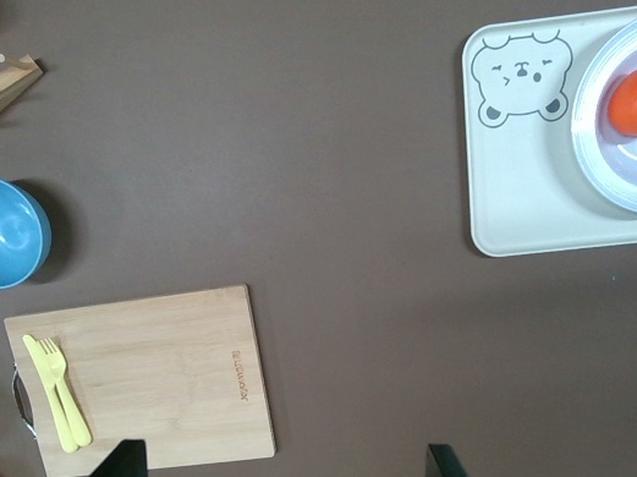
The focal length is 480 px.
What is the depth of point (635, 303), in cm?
59.2
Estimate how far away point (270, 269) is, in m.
0.61
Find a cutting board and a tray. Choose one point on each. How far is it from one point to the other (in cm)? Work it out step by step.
Cutting board: at (164, 372), depth ≈ 62.7 cm
Tray: at (534, 203), depth ≈ 57.5 cm
Gap in the image plane ≈ 51.5 cm
Depth gap = 62.7 − 57.5 = 5.2 cm
Straight-line distance = √(gap in the image plane² + depth gap²) = √(51.5² + 5.2²) = 51.8 cm
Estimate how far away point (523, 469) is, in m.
0.64
